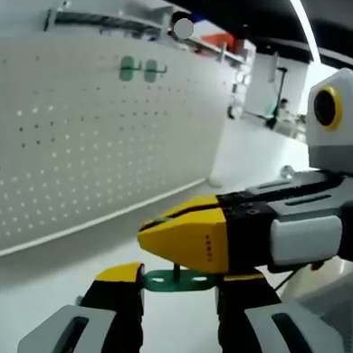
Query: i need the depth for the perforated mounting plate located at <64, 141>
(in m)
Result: Depth: 0.271 m.
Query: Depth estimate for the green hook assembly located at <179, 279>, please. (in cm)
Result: That's 9.6 cm.
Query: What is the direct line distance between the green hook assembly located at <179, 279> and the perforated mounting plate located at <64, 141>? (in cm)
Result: They're about 27.7 cm apart.
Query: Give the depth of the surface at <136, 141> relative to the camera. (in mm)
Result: The depth is 377 mm.
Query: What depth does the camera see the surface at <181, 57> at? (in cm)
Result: 34.6 cm or so.
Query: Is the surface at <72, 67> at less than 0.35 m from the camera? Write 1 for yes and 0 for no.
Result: 1
